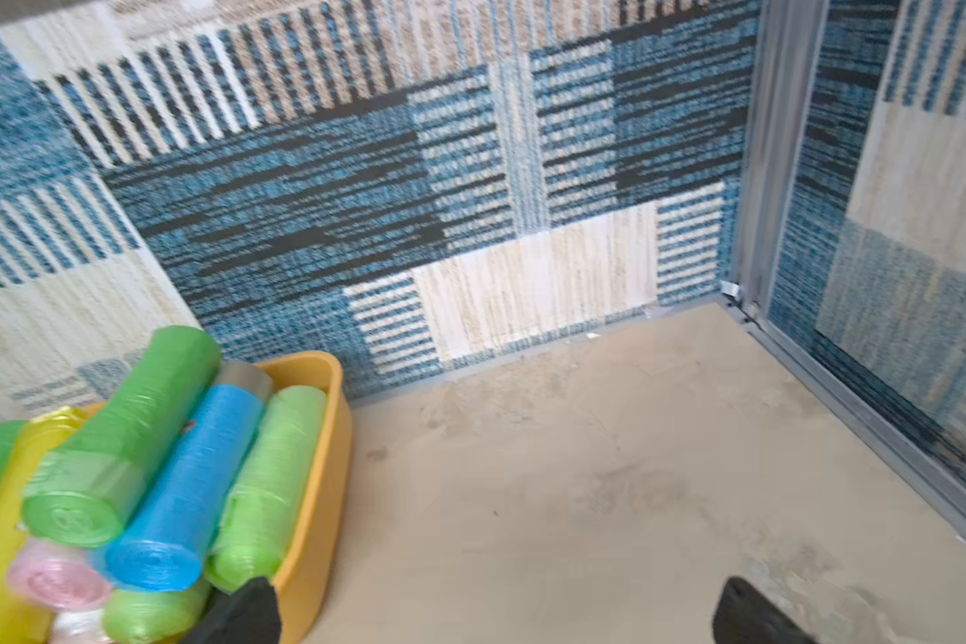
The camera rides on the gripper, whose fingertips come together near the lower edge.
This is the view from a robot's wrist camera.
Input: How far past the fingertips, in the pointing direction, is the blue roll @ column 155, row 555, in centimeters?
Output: 11.1 centimeters
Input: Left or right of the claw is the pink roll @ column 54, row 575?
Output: left
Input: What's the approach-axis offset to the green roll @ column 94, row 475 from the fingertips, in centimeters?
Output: 11.8 centimeters
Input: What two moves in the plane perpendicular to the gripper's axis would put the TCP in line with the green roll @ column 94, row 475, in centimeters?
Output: left: 21.0 centimeters, then down: 6.7 centimeters
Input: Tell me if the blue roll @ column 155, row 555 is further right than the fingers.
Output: no
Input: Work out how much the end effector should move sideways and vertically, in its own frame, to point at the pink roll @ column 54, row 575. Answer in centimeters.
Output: left: 24.1 centimeters, then down: 11.9 centimeters
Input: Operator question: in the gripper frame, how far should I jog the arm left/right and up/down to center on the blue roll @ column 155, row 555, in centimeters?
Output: left: 18.9 centimeters, then down: 11.4 centimeters
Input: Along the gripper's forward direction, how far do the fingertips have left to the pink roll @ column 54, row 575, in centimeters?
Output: 10.3 centimeters
